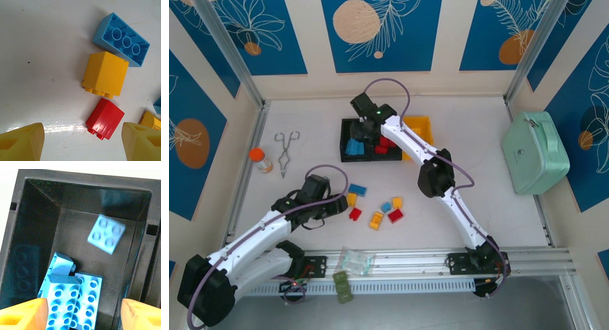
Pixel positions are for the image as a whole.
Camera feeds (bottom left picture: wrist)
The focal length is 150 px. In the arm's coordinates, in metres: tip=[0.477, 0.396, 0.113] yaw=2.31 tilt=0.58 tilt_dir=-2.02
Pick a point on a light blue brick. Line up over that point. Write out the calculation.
Light blue brick: pixel (106, 233)
Going straight down, the gripper lands at: (99, 288)
Gap right in the picture ≈ 0.009 m
Gap up in the picture ≈ 0.058 m
Picture right, in the arm's axes = (cos(yaw), sin(yaw)) = (cos(2.31), sin(2.31)) = (-0.674, 0.739)
Picture up, in the arm's axes = (-sin(yaw), cos(yaw)) = (-0.739, -0.674)
Move = gap right * picture right + gap up * picture up = 0.009 * (-0.674, 0.739) + 0.058 * (-0.739, -0.674) = (-0.049, -0.032) m
Goal = tip + move = (0.477, 0.396) + (-0.049, -0.032) = (0.428, 0.364) m
Length of the move = sqrt((-0.049)^2 + (-0.032)^2) = 0.059 m
Already lined up (within 0.02 m)? 0.059 >= 0.02, so no
